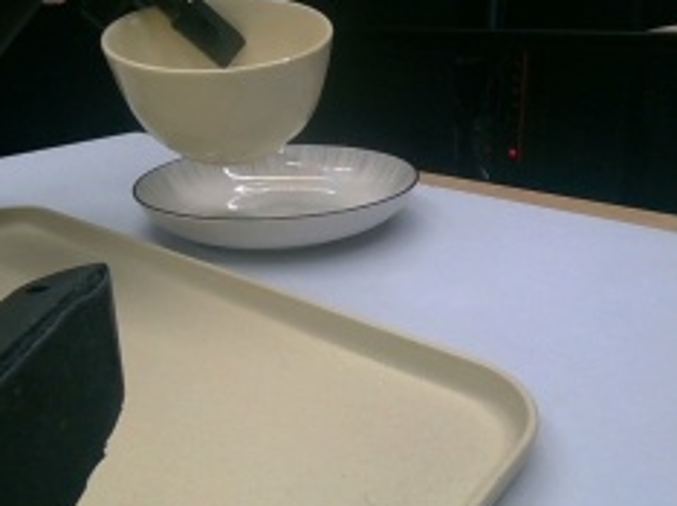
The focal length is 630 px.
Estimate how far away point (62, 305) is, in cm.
7.4
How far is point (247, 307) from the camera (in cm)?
28.9
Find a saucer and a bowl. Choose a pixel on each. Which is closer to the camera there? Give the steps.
Saucer: at (273, 198), depth ≈ 45.2 cm
Bowl: at (218, 73), depth ≈ 30.2 cm
Depths: 30.2 < 45.2
Closer to the camera: bowl
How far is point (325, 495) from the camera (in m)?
0.181
